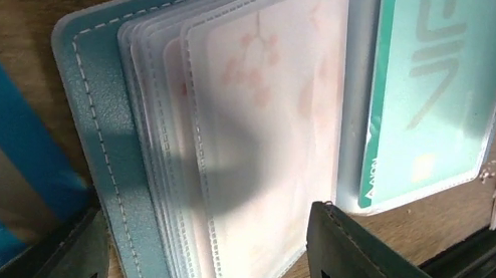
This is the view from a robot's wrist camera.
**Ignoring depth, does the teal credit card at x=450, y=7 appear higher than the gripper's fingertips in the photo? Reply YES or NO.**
YES.

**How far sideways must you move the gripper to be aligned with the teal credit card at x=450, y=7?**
Best guess: 7.0 cm to the right.

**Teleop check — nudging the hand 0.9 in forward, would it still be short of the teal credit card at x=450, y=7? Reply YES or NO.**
YES

